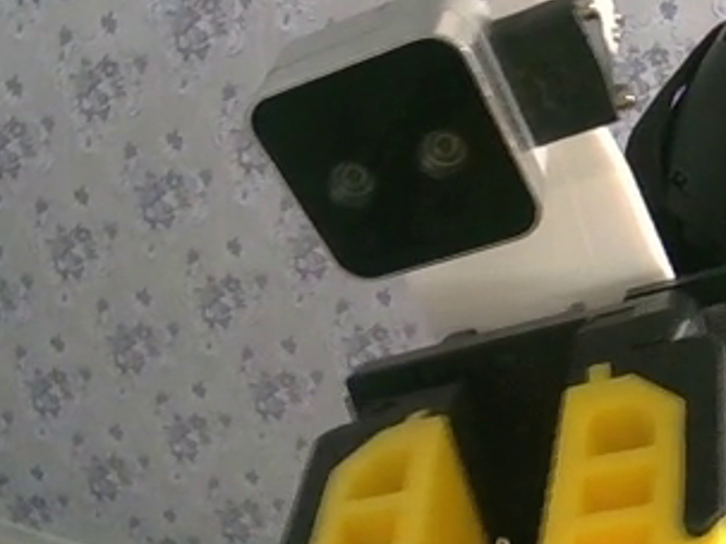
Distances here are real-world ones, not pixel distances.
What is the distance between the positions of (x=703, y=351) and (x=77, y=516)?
2.578ft

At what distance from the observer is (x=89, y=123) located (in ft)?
2.269

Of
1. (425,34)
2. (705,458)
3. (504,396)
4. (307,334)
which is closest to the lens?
(705,458)

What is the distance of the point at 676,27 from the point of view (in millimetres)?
584

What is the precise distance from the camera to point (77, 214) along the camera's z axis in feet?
2.372

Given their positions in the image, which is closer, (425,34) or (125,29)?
(425,34)

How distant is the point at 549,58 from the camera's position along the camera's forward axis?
0.153 meters

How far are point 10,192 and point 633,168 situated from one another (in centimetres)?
58.5

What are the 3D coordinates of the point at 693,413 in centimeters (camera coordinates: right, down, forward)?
(4.8, 2.1, 13.2)

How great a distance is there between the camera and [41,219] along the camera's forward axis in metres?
0.731

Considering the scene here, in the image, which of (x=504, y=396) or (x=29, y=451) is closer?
(x=504, y=396)

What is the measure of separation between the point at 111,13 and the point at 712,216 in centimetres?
52.7

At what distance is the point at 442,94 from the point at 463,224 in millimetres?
25

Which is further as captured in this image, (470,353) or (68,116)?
(68,116)

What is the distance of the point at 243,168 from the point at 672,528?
1.934 ft

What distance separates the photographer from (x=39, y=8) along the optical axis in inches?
26.20

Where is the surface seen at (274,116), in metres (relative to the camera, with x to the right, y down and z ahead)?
(-0.014, -0.026, 0.163)

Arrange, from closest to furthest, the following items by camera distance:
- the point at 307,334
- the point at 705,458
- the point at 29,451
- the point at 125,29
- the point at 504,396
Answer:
the point at 705,458 → the point at 504,396 → the point at 125,29 → the point at 307,334 → the point at 29,451

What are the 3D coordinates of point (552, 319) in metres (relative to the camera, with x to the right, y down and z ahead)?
(0.036, 0.009, 0.175)

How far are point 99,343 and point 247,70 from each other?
0.841ft

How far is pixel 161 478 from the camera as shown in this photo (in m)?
0.808

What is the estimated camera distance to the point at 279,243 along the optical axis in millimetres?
701

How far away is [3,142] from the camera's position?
71.1cm
